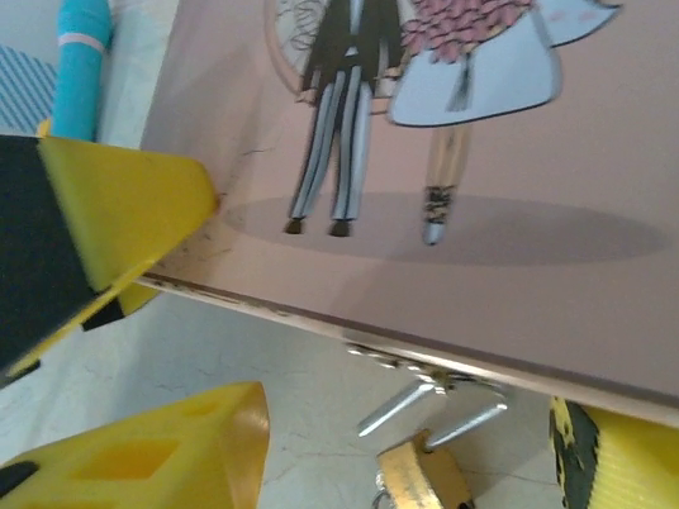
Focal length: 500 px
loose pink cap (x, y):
Can't see any loose pink cap.
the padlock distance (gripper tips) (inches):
2.8
